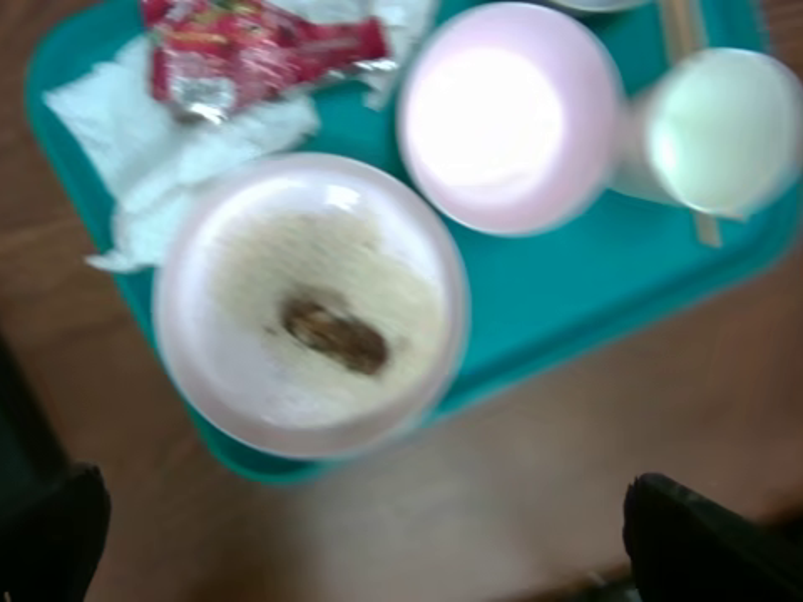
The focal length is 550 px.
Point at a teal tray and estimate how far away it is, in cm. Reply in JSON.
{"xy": [556, 303], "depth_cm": 35.6}
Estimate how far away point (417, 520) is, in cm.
37.8
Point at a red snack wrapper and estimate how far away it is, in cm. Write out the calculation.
Pixel: (240, 51)
Edges: (153, 61), (382, 61)
Size in pixels = 382 - 153 = 229 px
True size ~ 12.3 cm
Distance = focal length * true size / size in pixels = 550 * 12.3 / 229 = 29.5 cm
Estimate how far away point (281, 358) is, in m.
0.342
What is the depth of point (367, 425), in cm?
34.7
